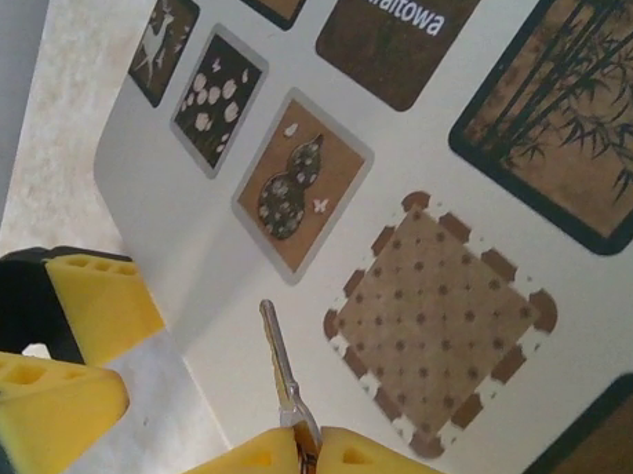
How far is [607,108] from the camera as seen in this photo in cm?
8.8

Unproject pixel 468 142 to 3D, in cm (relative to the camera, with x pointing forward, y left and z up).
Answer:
(10.5, -2.9, 1.8)

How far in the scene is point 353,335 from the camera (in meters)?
0.117

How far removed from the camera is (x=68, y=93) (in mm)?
505

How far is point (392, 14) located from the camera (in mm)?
123

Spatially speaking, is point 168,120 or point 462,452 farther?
point 168,120

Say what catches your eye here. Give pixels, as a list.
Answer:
- silver key (282, 365)

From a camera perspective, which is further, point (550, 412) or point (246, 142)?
point (246, 142)

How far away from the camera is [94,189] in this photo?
429 mm

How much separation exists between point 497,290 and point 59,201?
0.465m

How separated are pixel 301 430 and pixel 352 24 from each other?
94 millimetres

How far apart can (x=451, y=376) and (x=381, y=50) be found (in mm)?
72

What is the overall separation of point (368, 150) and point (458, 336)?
4.6cm

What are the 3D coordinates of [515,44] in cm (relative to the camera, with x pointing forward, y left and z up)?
(10.1, -3.6, 3.5)

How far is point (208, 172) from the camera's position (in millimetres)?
165

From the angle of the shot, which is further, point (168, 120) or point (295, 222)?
point (168, 120)

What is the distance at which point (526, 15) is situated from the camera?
10.0cm

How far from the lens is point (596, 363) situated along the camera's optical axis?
8.4 cm
